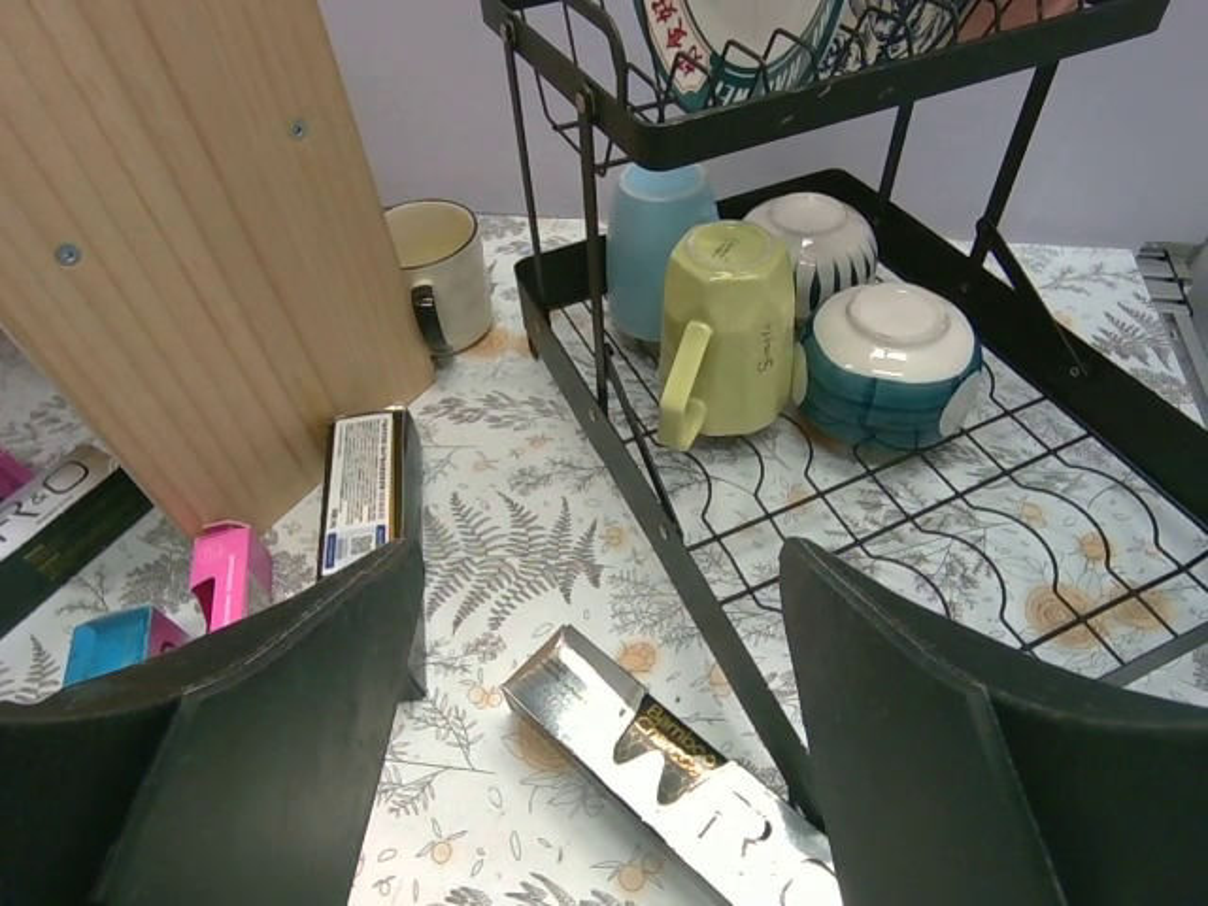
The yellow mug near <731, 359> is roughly 75 mm across.
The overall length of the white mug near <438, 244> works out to 113 mm.
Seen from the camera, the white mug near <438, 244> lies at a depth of 539 mm.
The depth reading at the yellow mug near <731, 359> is 416 mm.
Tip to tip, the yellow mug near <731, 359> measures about 124 mm.
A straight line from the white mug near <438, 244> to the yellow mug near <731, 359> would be 249 mm long.
